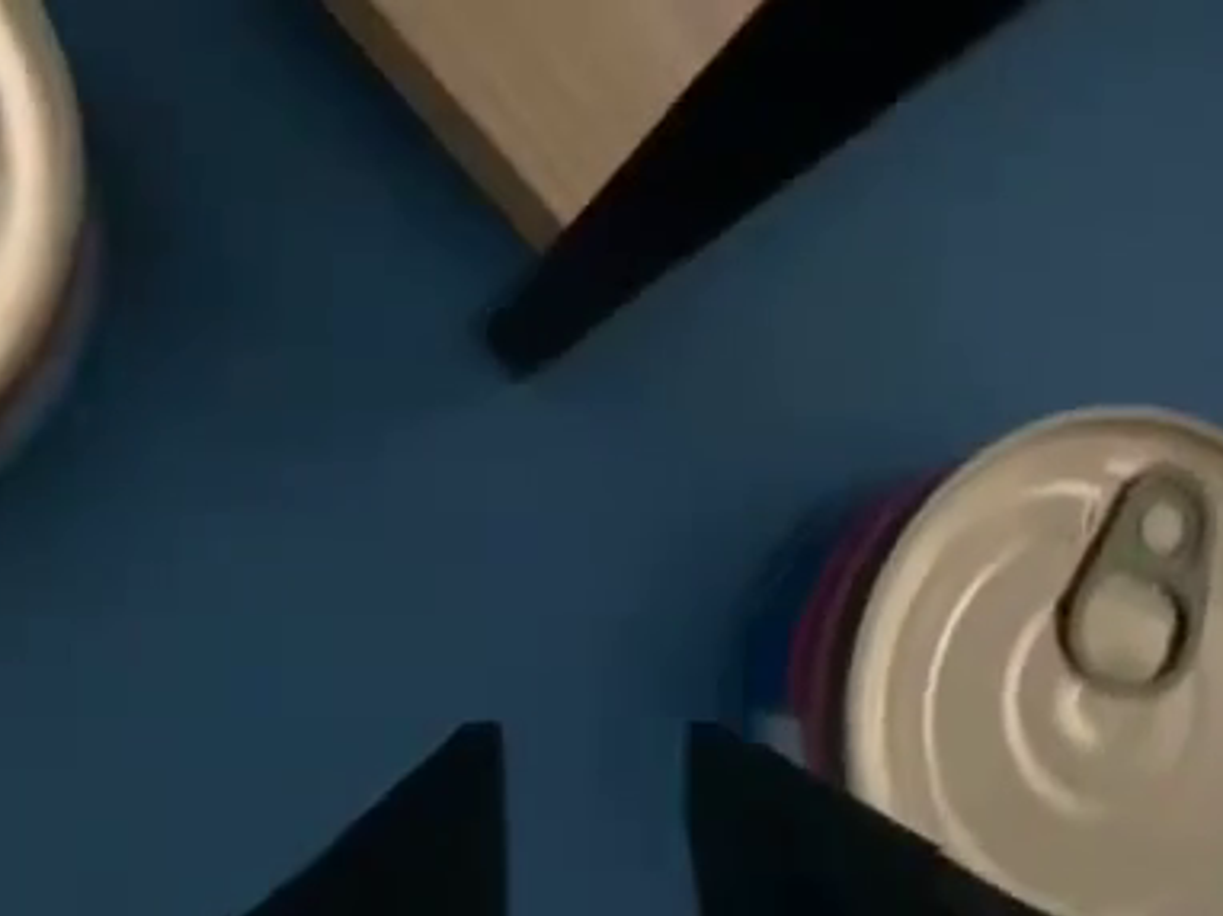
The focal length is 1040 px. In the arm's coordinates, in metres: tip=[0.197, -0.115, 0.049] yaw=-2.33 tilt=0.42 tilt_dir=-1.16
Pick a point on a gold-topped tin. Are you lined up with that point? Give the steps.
Gold-topped tin: pixel (1112, 680)
Going straight down, the gripper lands at: (497, 703)
Gap right in the image ≈ 0.077 m
Gap up in the image ≈ 0.006 m
Image right, in the arm's axes = (cos(yaw), sin(yaw)) = (cos(-2.33), sin(-2.33)) = (-0.688, -0.725)
Image up, in the arm's axes = (-sin(yaw), cos(yaw)) = (0.725, -0.688)
Move = gap right × image right + gap up × image up = 0.077 × (-0.688, -0.725) + 0.006 × (0.725, -0.688) = (-0.049, -0.060) m
Goal = tip + move = (0.197, -0.115) + (-0.049, -0.060) = (0.148, -0.175) m
Distance to move = √((-0.049)² + (-0.060)²) = 0.077 m
Lined up (within 0.02 m)? 0.077 ≥ 0.02, so no
